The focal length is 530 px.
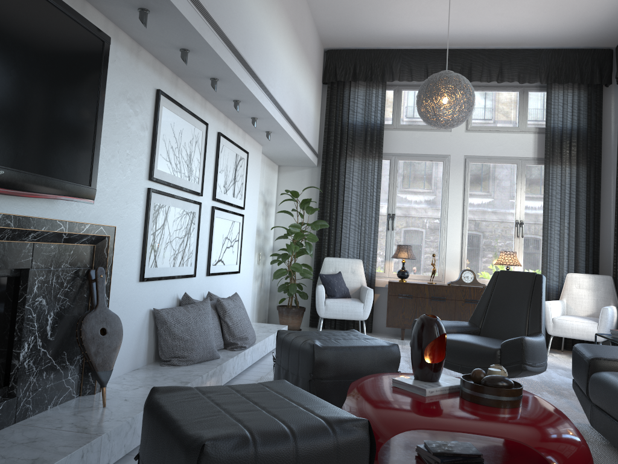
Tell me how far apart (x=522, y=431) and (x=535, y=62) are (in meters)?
5.06

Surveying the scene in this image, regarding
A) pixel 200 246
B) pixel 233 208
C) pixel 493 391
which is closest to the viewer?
pixel 493 391

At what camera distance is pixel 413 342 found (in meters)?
2.32

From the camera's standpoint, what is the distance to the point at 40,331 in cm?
210

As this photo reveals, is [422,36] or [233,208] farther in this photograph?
[422,36]

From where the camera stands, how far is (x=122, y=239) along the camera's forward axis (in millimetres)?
2752

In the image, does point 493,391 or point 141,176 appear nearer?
point 493,391

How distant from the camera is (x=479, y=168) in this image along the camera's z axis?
613 centimetres

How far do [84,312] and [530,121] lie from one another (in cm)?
532

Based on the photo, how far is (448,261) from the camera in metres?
6.08

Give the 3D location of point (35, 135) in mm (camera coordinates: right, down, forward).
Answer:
(-967, -264, 1890)

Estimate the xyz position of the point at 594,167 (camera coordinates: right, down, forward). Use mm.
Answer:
(3113, -468, 5838)

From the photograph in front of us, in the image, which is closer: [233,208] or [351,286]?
[233,208]

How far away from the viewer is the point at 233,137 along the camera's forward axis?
14.6 feet

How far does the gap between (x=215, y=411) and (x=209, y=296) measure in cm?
242

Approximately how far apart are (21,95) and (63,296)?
0.86 metres

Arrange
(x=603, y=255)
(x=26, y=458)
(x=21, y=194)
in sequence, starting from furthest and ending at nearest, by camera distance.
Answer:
1. (x=603, y=255)
2. (x=21, y=194)
3. (x=26, y=458)

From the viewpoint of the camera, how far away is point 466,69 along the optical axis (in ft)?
19.9

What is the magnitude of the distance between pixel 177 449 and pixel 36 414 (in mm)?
1022

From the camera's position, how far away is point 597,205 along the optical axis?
577 cm

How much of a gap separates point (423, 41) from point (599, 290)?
3235 millimetres

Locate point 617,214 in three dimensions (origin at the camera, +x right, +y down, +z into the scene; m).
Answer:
(3.19, 0.04, 5.54)

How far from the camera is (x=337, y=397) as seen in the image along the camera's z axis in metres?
2.86
